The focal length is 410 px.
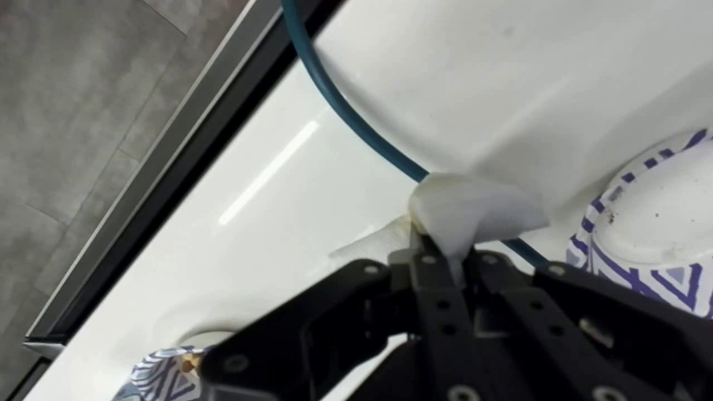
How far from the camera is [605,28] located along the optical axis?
0.664 ft

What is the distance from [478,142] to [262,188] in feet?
0.47

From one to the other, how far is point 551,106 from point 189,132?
9.95 inches

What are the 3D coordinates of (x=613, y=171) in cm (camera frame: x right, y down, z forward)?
(15.1, -1.9, 24.3)

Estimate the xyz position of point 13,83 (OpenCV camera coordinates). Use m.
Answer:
(-1.040, -0.358, 1.231)

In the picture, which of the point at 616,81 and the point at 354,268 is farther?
the point at 616,81

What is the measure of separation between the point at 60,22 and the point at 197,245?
3.862 feet

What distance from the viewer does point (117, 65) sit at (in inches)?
46.03

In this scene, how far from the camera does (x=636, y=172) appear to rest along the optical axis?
0.23m

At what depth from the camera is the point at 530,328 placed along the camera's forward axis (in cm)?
8.9

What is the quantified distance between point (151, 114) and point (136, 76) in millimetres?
120

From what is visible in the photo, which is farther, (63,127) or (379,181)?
(63,127)

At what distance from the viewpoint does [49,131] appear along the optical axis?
1323 millimetres

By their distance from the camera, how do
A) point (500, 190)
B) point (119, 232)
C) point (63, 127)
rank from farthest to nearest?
1. point (63, 127)
2. point (119, 232)
3. point (500, 190)

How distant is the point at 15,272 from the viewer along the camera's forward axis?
1773mm

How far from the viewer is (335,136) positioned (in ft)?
0.81

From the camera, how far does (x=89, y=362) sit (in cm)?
41.4

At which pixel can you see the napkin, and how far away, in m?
(473, 209), 0.151 m
